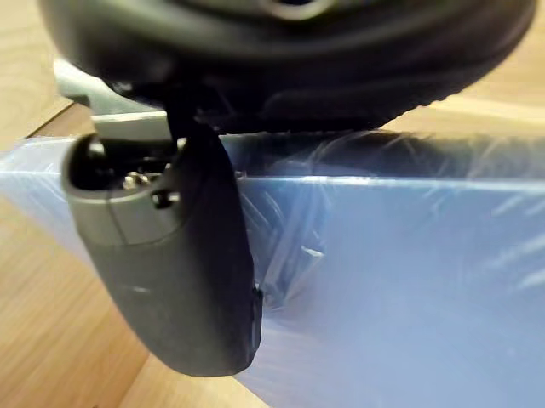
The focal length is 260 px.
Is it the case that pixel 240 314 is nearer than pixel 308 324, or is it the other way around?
pixel 240 314

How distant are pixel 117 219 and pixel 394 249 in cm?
6.7

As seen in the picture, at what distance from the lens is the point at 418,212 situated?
62 millimetres

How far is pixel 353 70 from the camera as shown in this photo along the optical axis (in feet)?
0.149

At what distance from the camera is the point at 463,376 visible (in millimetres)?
103

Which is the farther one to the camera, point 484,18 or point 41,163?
point 41,163

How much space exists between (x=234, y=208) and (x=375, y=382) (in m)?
0.124

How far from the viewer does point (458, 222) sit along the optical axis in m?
0.061

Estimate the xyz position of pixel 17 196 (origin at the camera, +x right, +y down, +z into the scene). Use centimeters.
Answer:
(-14.3, -0.6, 13.9)

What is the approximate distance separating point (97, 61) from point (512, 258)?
0.099 metres

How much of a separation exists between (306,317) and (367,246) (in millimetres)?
50

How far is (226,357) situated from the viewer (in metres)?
0.072

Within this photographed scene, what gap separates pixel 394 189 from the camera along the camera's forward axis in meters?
0.060

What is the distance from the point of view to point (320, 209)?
70mm

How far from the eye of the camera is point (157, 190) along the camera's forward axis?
4.5cm

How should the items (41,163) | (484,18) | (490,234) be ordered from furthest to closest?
(41,163), (490,234), (484,18)

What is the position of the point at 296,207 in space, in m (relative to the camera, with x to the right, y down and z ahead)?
(0.005, 0.000, 0.072)

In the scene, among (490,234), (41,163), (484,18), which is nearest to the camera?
(484,18)

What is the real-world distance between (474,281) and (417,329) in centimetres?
3.0

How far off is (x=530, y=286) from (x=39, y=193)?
0.654 feet

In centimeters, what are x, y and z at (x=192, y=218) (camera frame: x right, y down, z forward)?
(-1.7, 0.2, 5.0)

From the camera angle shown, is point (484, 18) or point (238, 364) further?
point (238, 364)

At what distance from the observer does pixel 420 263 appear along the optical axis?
0.071 metres
